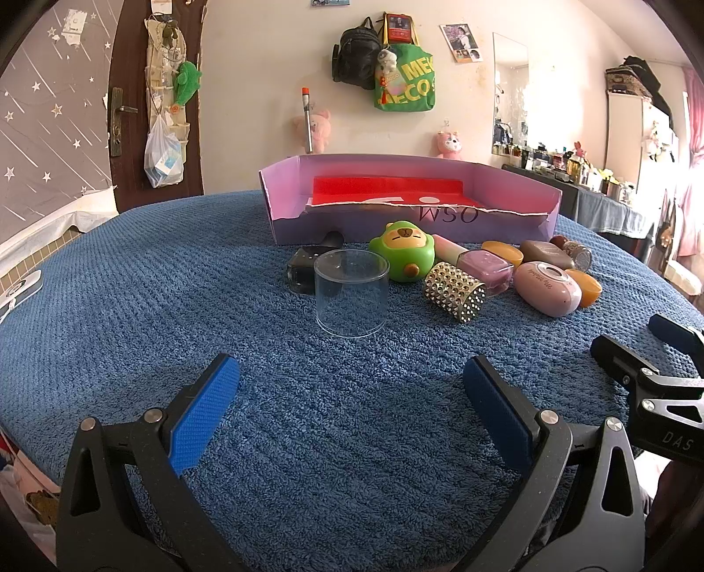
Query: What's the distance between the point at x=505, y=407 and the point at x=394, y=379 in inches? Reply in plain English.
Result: Straight-line distance, the point at x=505, y=407 to the point at x=394, y=379: 2.0 in.
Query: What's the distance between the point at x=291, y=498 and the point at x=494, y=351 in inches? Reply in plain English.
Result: Straight-line distance, the point at x=291, y=498 to the point at x=494, y=351: 4.4 in.
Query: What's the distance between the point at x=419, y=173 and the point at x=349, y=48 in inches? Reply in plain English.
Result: Straight-line distance, the point at x=419, y=173 to the point at x=349, y=48: 40.8 in.
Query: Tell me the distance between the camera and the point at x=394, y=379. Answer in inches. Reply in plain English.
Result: The distance from the camera to the point at x=394, y=379 is 4.3 in.
